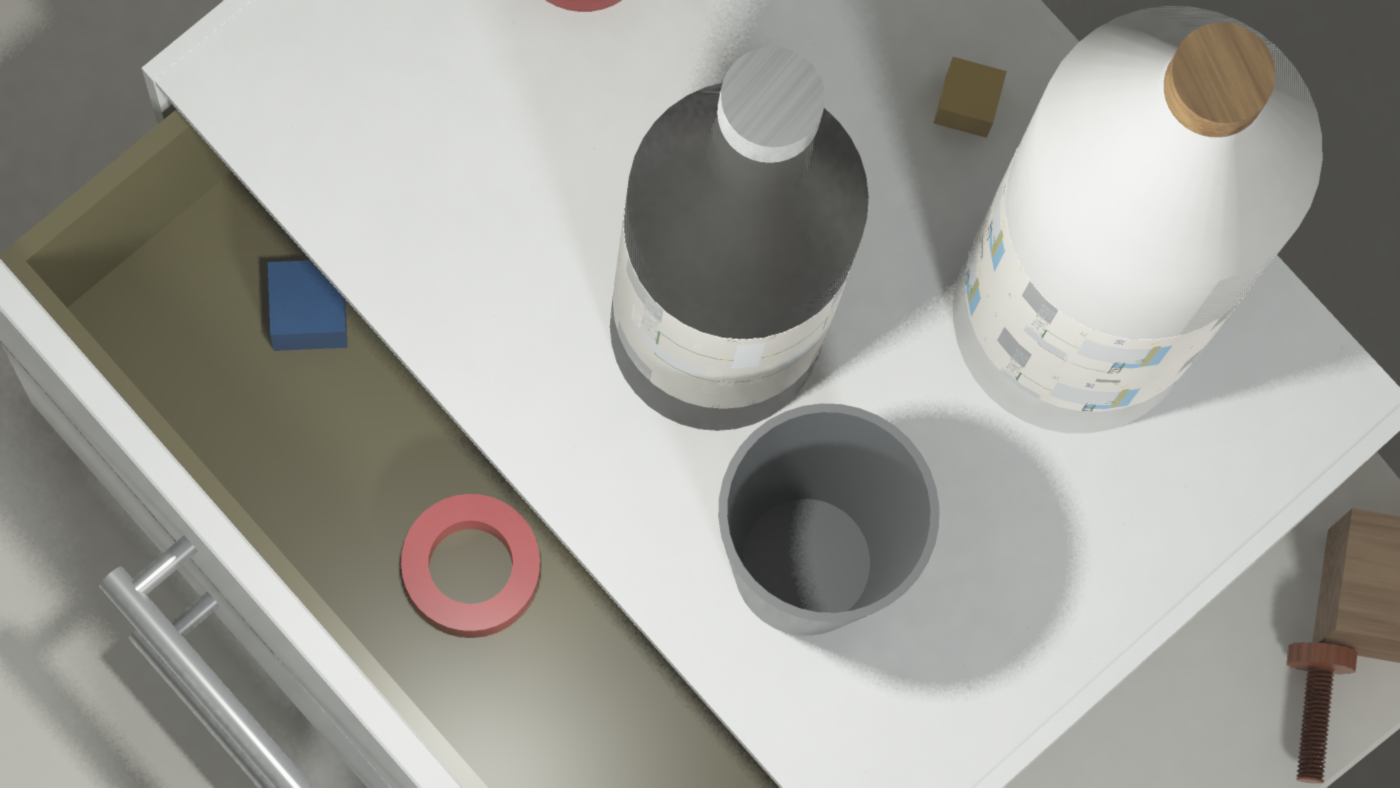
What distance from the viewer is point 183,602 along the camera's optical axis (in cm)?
174.8

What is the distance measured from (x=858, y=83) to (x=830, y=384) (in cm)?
11.2

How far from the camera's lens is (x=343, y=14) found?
4.996 feet

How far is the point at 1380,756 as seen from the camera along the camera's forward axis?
2.401 meters

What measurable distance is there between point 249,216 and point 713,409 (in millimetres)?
262

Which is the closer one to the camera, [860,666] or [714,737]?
[860,666]

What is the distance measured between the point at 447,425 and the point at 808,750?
23.0 cm

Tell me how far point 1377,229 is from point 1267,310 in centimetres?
96.7

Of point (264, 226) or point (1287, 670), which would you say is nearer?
point (264, 226)

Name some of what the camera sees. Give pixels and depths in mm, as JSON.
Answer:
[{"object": "cube", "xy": [304, 308], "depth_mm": 1602}, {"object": "cup", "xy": [826, 517], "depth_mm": 1490}]

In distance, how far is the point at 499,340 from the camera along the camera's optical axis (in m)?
1.501

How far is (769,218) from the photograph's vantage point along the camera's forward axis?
1277 millimetres

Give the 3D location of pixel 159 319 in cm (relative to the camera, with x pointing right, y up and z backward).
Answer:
(-20.9, 2.9, -162.8)

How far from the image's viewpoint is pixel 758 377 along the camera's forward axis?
141.5cm

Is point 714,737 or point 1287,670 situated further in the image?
point 1287,670

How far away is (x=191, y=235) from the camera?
5.365ft

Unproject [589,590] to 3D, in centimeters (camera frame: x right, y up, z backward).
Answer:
(-4.2, -7.5, -161.5)

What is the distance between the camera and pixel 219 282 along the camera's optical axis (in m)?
1.632
